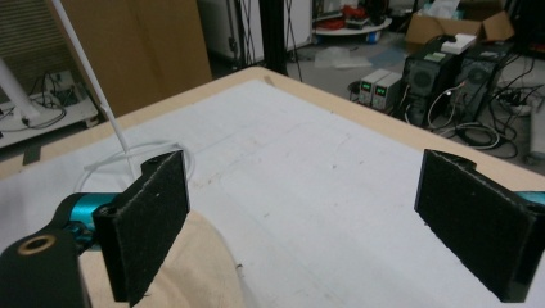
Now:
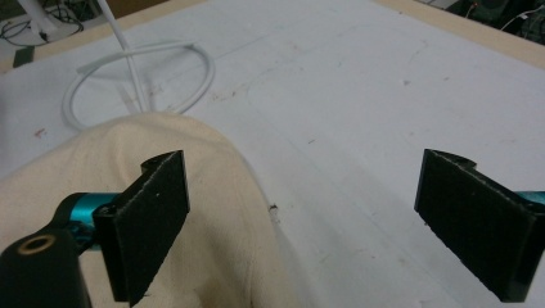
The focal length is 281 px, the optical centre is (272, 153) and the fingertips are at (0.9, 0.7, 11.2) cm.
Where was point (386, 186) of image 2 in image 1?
[318, 243]
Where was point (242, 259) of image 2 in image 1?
[215, 296]
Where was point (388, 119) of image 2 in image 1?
[321, 195]
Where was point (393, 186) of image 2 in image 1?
[323, 243]
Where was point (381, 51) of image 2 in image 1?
[317, 143]
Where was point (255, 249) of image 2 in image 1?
[223, 289]
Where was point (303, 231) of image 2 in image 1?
[261, 281]
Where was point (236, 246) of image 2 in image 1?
[211, 288]
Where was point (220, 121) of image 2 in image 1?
[199, 203]
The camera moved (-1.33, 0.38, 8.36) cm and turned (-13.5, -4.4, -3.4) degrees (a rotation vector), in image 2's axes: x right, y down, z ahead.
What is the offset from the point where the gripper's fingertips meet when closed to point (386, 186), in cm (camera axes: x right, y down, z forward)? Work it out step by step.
Same point in image 1: (318, 243)
Lens distortion: small
Without the rotation = (318, 243) rotated by (13.5, 4.4, 3.4) degrees = (335, 178)
Parallax in x = 335 - 386 = -51 px
Pixels from centre = 335 - 272 = 63 px
Depth = (focal length * move right - pixels from centre * move ahead) / parallax = (281 * (-1.33) - 63 * 8.36) / (-51) = (-373.73 - 526.68) / (-51) = -900.41 / (-51) = 17.7 cm
Right of the camera = (x - centre x) * depth / focal length = (386 - 272) * 17.7 / 281 = 7.2 cm
Down from the camera = (y - centre y) * depth / focal length = (186 - 153) * 17.7 / 281 = 2.1 cm
Offset = (right, down, depth) - fingertips = (7.2, 2.1, 17.7) - (0.9, 0.7, 11.2) = (6.3, 1.4, 6.5) cm
Between the fingers? no
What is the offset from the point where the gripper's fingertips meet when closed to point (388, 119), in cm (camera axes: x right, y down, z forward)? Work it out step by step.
Same point in image 1: (321, 195)
Lens distortion: small
Without the rotation = (321, 195) rotated by (13.5, 4.4, 3.4) degrees = (343, 132)
Parallax in x = 343 - 388 = -45 px
Pixels from centre = 343 - 272 = 71 px
Depth = (focal length * move right - pixels from centre * move ahead) / parallax = (281 * (-1.33) - 71 * 8.36) / (-45) = (-373.73 - 593.56) / (-45) = -967.29 / (-45) = 21.5 cm
Right of the camera = (x - centre x) * depth / focal length = (388 - 272) * 21.5 / 281 = 8.9 cm
Down from the camera = (y - centre y) * depth / focal length = (119 - 153) * 21.5 / 281 = -2.6 cm
Offset = (right, down, depth) - fingertips = (8.9, -2.6, 21.5) - (0.9, 0.7, 11.2) = (8.0, -3.3, 10.3) cm
Between the fingers? no
